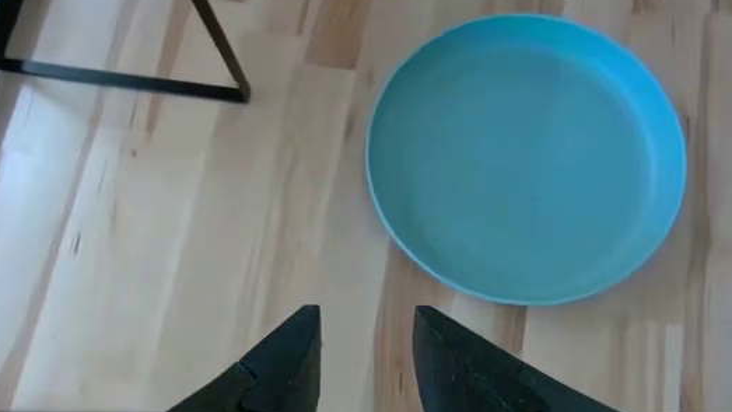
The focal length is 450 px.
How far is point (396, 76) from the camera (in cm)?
29.2
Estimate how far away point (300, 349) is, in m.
0.08
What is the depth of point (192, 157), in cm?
31.8
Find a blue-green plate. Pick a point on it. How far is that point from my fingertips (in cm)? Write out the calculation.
Where the fingertips would meet: at (374, 327), depth ~ 11.0 cm
Blue-green plate: at (525, 157), depth ~ 29.2 cm
Ahead = object depth - fingertip depth = 29.2 - 11.0 = 18.2 cm
Right of the fingertips ~ 11.5 cm
Down from the fingertips ~ -7.7 cm
Total distance = sqrt(ahead**2 + right**2 + down**2) = sqrt(18.2**2 + 11.5**2 + (-7.7)**2) = 22.9 cm
